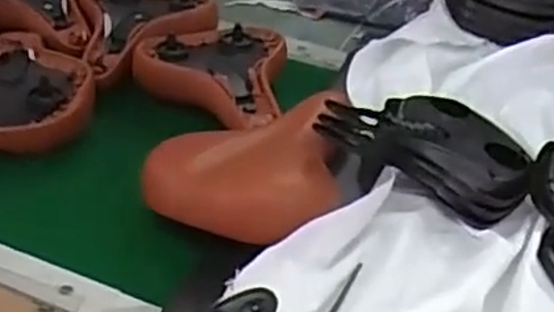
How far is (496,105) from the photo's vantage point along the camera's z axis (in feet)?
2.968

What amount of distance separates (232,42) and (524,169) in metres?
0.414

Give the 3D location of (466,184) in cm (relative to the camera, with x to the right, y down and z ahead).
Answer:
(17.6, 2.7, 70.2)

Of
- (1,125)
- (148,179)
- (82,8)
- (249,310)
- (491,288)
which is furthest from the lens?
(82,8)

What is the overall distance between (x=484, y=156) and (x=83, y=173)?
0.450m

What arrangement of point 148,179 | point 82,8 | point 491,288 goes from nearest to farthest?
point 491,288 < point 148,179 < point 82,8

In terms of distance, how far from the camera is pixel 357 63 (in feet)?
3.132

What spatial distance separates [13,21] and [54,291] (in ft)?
1.568

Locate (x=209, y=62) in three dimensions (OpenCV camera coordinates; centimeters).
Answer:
(-8.6, -12.0, 95.6)

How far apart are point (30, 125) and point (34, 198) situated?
0.089m

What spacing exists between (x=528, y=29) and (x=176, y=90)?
540 millimetres

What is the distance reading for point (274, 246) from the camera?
24.45 inches

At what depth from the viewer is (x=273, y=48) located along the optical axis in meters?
0.938

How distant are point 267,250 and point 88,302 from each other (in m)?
0.160

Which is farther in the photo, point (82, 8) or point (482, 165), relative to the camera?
point (82, 8)

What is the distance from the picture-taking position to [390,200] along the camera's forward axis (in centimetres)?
73.0

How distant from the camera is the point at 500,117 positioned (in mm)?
892

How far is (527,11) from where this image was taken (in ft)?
3.676

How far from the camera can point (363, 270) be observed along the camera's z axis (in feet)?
2.163

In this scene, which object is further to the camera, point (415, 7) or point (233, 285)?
point (415, 7)

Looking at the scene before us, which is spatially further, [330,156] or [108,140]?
[108,140]

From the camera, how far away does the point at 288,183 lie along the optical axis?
26.15 inches

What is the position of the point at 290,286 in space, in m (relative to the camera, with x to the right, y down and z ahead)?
(0.011, 0.105, 0.609)
